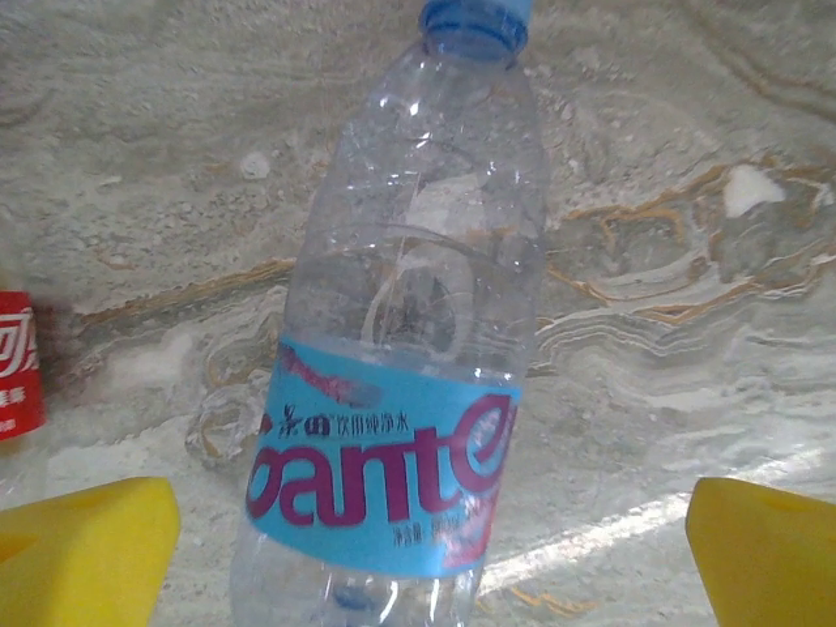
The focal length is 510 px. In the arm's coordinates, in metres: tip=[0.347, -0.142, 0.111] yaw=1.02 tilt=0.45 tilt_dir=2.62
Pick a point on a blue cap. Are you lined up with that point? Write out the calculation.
Blue cap: pixel (477, 20)
Going straight down, the gripper lands at: (433, 465)
Gap right in the image ~ 0.013 m
Gap up in the image ~ 0.117 m
Image right, in the arm's axes = (cos(yaw), sin(yaw)) = (cos(1.02), sin(1.02)) = (0.523, 0.852)
Image up, in the arm's axes = (-sin(yaw), cos(yaw)) = (-0.852, 0.523)
Move = gap right * image right + gap up * image up = 0.013 * (0.523, 0.852) + 0.117 * (-0.852, 0.523) = (-0.093, 0.072) m
New position = tip + move = (0.347, -0.142) + (-0.093, 0.072) = (0.254, -0.070) m
Length of the move = sqrt((-0.093)**2 + 0.072**2) = 0.118 m
Lined up (within 0.02 m)? 0.118 >= 0.02, so no
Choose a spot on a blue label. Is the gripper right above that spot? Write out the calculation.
Blue label: pixel (385, 477)
Going straight down, the gripper lands at: (433, 465)
Gap right in the image ~ -0.011 m
Gap up in the image ~ -0.002 m
Image right, in the arm's axes = (cos(yaw), sin(yaw)) = (cos(1.02), sin(1.02)) = (0.523, 0.852)
Image up, in the arm's axes = (-sin(yaw), cos(yaw)) = (-0.852, 0.523)
Move = gap right * image right + gap up * image up = -0.011 * (0.523, 0.852) + (-0.002) * (-0.852, 0.523) = (-0.004, -0.010) m
New position = tip + move = (0.347, -0.142) + (-0.004, -0.010) = (0.343, -0.152) m
Length of the move = sqrt((-0.004)**2 + (-0.010)**2) = 0.011 m
Lined up (within 0.02 m)? 0.011 < 0.02, so yes
